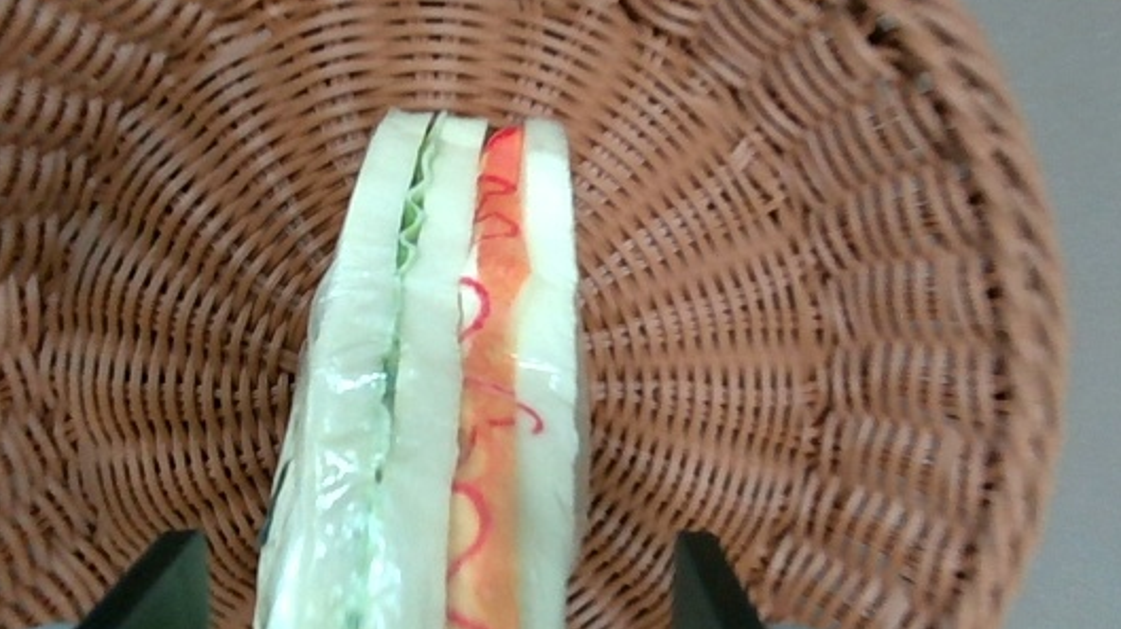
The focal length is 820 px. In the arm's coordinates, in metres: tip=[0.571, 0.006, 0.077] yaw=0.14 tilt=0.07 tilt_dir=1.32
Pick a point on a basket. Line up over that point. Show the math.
Basket: pixel (77, 189)
Where the gripper would land: (447, 547)
Gap right in the picture: about -0.101 m
Gap up in the picture: about 0.073 m
Picture right, in the arm's axes = (cos(yaw), sin(yaw)) = (cos(0.14), sin(0.14)) = (0.990, 0.140)
Picture up, in the arm's axes = (-sin(yaw), cos(yaw)) = (-0.140, 0.990)
Move = gap right * picture right + gap up * picture up = -0.101 * (0.990, 0.140) + 0.073 * (-0.140, 0.990) = (-0.110, 0.058) m
Target = tip + move = (0.571, 0.006) + (-0.110, 0.058) = (0.461, 0.064) m
Distance to move = sqrt((-0.110)^2 + 0.058^2) = 0.124 m
Lined up before moving (within 0.02 m)? 0.124 >= 0.02, so no
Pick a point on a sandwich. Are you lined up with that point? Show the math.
Sandwich: pixel (437, 483)
Where the gripper would land: (447, 547)
Gap right in the picture: about 0.000 m
Gap up in the picture: about 0.020 m
Picture right, in the arm's axes = (cos(yaw), sin(yaw)) = (cos(0.14), sin(0.14)) = (0.990, 0.140)
Picture up, in the arm's axes = (-sin(yaw), cos(yaw)) = (-0.140, 0.990)
Move = gap right * picture right + gap up * picture up = 0.000 * (0.990, 0.140) + 0.020 * (-0.140, 0.990) = (-0.003, 0.020) m
Target = tip + move = (0.571, 0.006) + (-0.003, 0.020) = (0.568, 0.026) m
Distance to move = sqrt((-0.003)^2 + 0.020^2) = 0.02022 m
Lined up (within 0.02 m)? 0.02022 >= 0.02, so no
